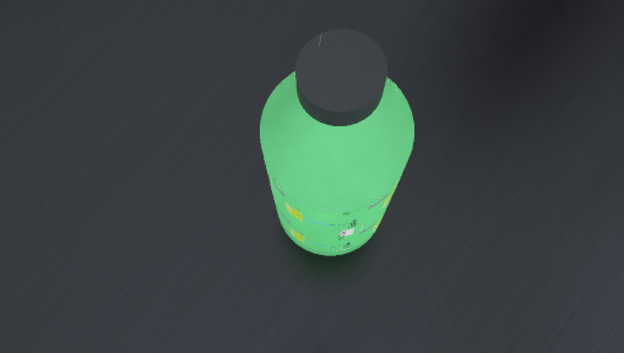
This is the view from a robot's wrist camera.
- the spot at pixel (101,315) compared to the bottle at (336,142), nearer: The bottle at (336,142)
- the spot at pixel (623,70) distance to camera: 405 mm
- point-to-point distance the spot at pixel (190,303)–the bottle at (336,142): 180 mm
